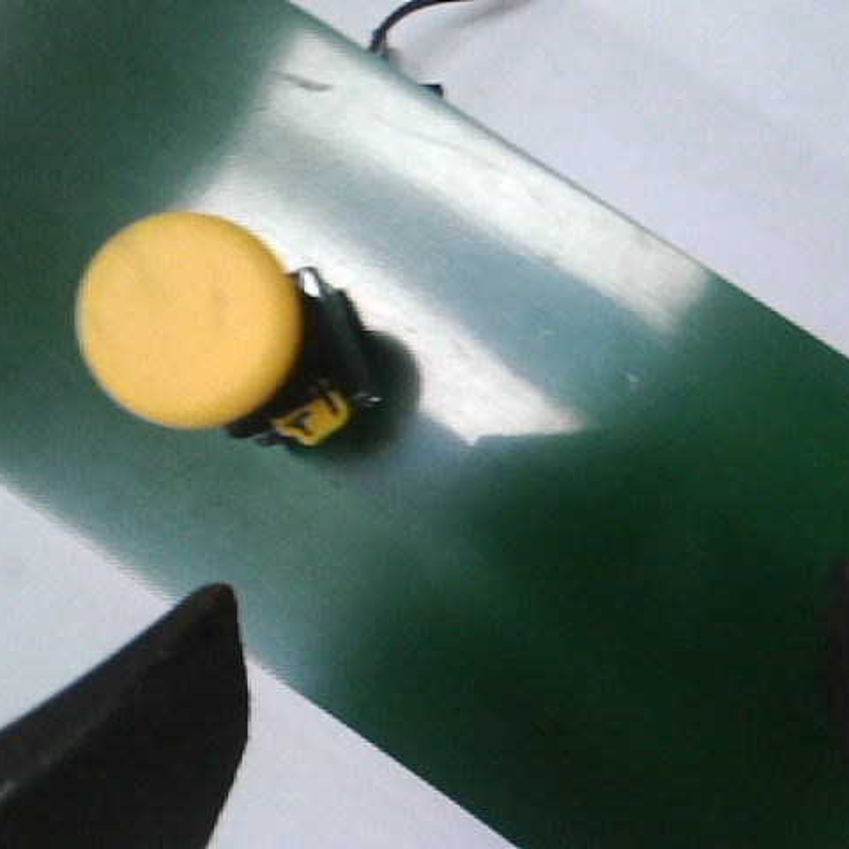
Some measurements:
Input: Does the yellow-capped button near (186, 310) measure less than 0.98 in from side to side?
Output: Nope.
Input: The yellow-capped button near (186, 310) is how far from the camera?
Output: 14.3 cm.
